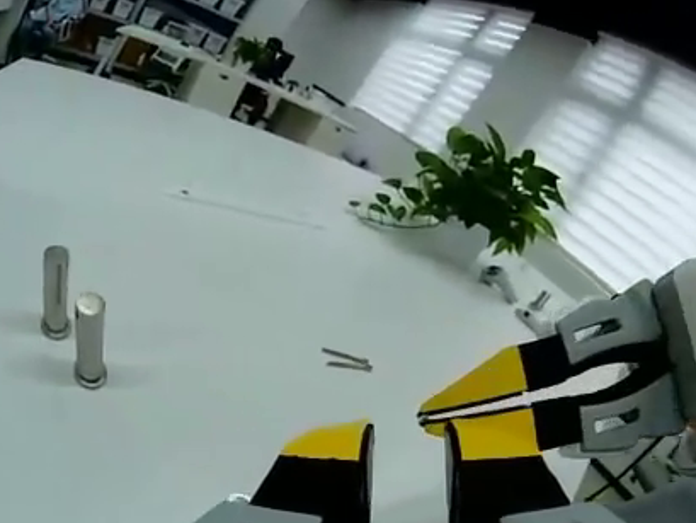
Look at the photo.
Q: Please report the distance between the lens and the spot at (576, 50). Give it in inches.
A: 86.8 in
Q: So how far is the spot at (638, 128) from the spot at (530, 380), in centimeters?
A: 277.7 cm
